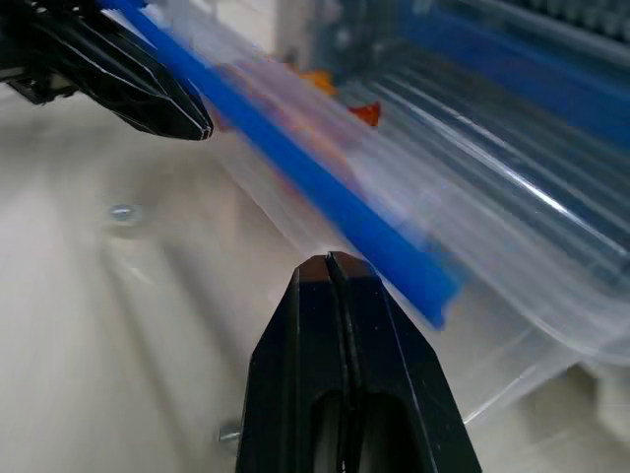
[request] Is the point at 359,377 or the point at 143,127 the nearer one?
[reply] Going with the point at 359,377.
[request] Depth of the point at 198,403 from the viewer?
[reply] Depth: 5.9 inches.
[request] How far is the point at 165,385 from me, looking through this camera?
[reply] That's 6.0 inches.
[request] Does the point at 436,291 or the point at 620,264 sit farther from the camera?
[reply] The point at 620,264 lies farther out.
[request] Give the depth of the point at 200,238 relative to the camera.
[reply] It's about 8.1 inches away.
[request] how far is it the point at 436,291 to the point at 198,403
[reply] 4.3 inches
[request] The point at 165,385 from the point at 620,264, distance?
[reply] My estimate is 7.8 inches.
